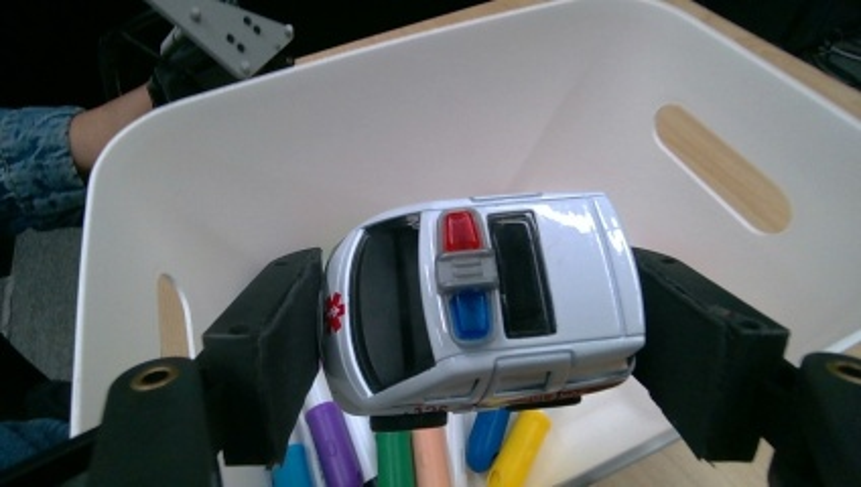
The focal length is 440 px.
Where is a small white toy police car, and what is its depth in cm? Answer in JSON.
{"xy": [482, 319], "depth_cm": 7.4}
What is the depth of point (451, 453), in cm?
22.2
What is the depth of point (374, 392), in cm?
7.9
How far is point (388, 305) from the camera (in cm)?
8.4
